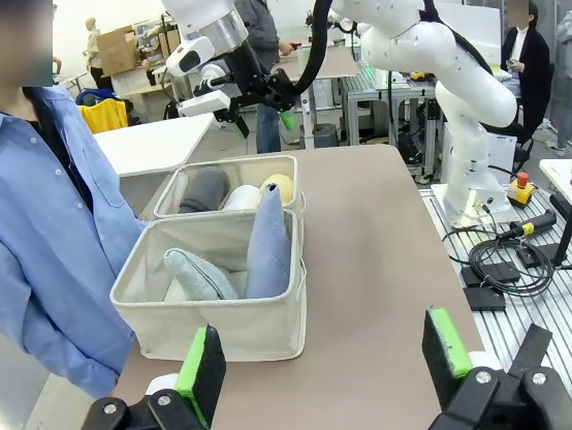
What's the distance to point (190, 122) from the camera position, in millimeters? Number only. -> 1659
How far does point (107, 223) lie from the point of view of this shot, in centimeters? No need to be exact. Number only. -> 73
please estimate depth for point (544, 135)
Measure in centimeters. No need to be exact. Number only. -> 322
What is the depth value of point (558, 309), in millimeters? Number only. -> 692
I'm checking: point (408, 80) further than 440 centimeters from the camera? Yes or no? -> No
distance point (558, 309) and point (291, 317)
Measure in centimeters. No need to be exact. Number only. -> 66
